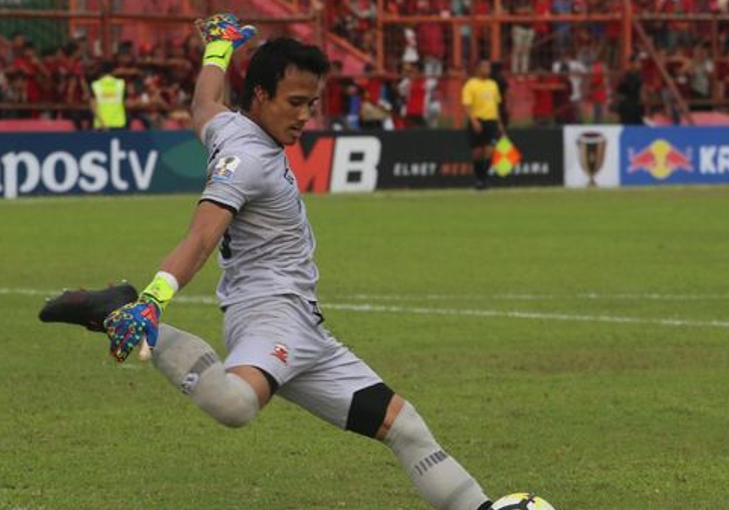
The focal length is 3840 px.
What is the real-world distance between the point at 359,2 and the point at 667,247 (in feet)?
99.1

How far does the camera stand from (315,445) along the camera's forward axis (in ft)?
60.2

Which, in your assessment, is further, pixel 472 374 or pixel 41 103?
pixel 41 103

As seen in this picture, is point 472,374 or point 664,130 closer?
point 472,374

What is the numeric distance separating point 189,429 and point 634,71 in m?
47.7

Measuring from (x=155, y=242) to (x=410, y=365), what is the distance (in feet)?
58.6

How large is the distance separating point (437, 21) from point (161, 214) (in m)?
18.2

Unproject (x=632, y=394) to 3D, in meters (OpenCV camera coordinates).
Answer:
(1.48, 0.77, 21.24)

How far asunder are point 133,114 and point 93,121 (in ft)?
4.39

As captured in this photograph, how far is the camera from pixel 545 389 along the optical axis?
21635 mm

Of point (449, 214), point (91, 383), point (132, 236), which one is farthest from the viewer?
point (449, 214)

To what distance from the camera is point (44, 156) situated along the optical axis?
189 feet

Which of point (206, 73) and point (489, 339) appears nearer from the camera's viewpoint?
point (206, 73)

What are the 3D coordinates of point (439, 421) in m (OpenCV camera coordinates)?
(0.38, 0.85, 19.57)

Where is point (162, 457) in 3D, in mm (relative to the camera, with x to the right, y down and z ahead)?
(-926, 929, 17620)

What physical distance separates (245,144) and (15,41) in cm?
4973

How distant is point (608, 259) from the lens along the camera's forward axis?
37530mm

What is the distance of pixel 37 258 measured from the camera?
124ft

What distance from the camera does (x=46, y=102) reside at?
205ft

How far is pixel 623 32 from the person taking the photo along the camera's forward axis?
69.8 meters

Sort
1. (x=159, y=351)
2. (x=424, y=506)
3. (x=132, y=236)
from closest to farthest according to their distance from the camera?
(x=159, y=351) → (x=424, y=506) → (x=132, y=236)

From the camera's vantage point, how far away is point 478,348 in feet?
82.5

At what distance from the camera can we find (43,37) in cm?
6465
